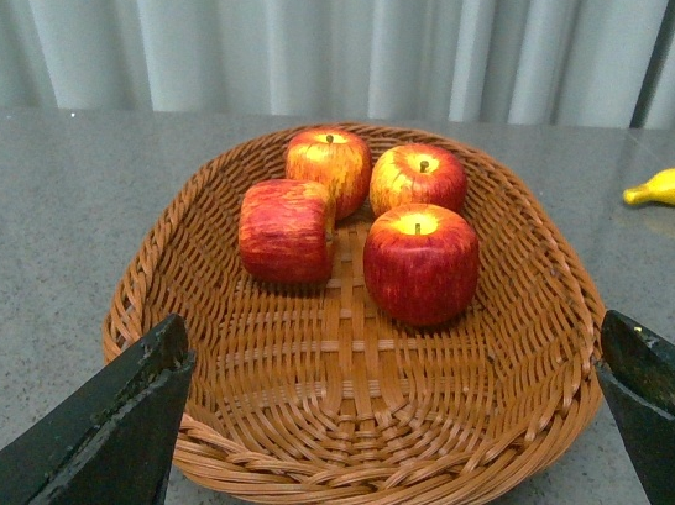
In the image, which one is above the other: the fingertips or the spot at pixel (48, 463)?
The fingertips appear above the spot at pixel (48, 463) in the image.

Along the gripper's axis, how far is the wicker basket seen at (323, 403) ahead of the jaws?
9.2 cm from the fingertips.

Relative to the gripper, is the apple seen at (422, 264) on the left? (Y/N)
N.

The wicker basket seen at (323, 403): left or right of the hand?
Looks like left.

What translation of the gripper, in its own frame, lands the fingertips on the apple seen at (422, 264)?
The fingertips will meet the apple seen at (422, 264) after a gripper-frame move of 3.4 cm to the right, 8.3 cm down and 13.5 cm forward.

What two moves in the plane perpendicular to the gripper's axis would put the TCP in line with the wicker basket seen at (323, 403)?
Move the gripper 1.8 cm to the left and 13.9 cm down.

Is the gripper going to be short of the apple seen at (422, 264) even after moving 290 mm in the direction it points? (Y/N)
N.

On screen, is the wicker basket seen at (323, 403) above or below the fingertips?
The wicker basket seen at (323, 403) appears below the fingertips in the photo.

